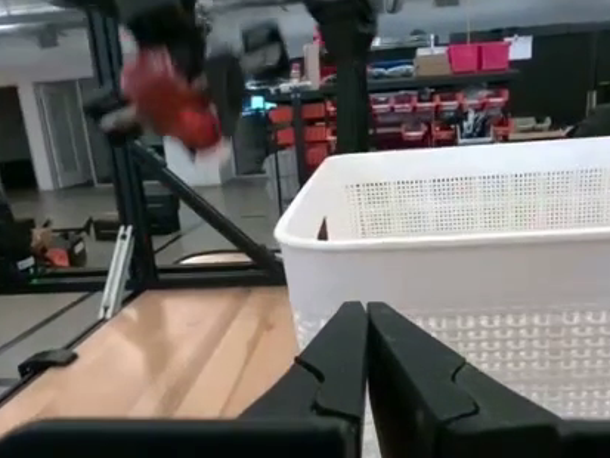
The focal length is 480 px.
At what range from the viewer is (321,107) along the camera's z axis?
94.89 inches

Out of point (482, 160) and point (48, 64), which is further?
point (48, 64)

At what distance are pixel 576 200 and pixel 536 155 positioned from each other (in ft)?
0.167

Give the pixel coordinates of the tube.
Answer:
[173, 96]

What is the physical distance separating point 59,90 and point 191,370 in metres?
4.808

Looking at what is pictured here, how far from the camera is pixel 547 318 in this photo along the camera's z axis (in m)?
0.142

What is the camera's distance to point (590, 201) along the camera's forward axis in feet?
1.293

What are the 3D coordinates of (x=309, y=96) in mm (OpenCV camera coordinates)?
(25, -662, 2423)

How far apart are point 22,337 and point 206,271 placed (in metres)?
2.545

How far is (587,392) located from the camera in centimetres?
14.8

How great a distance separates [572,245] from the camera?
13.3cm

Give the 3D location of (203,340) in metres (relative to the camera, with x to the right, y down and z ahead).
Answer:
(-0.123, 0.136, 0.583)

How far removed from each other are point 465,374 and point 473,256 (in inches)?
2.93

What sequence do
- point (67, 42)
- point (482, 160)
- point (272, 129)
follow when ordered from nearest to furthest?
point (482, 160)
point (272, 129)
point (67, 42)

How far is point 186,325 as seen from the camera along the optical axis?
631 mm

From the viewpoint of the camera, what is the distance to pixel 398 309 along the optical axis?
5.79 inches

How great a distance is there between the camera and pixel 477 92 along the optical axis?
2.052m

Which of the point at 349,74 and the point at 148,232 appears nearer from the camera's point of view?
the point at 349,74
